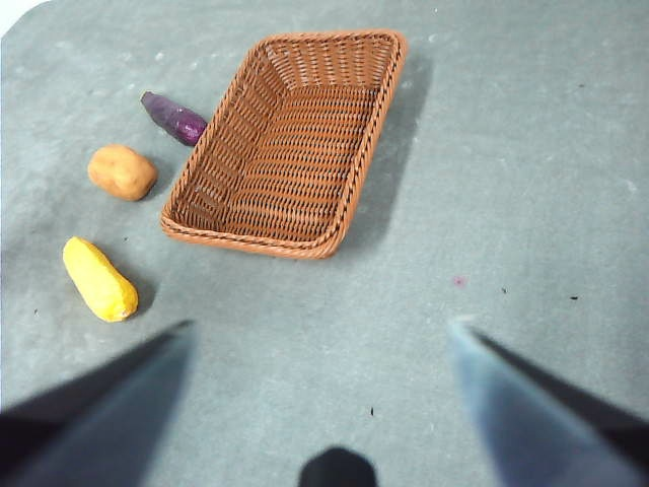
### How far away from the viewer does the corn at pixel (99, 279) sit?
45.1 centimetres

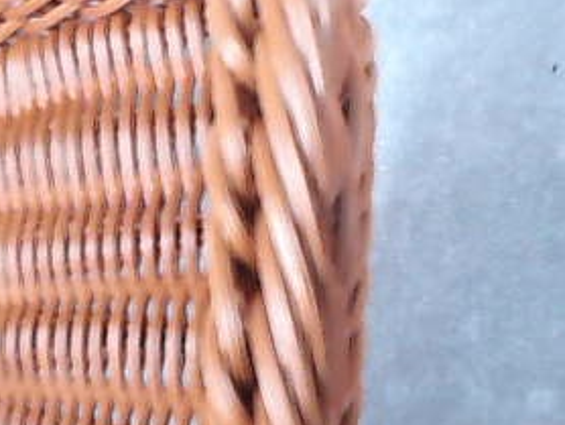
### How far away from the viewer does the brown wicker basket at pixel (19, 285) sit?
20.4 centimetres

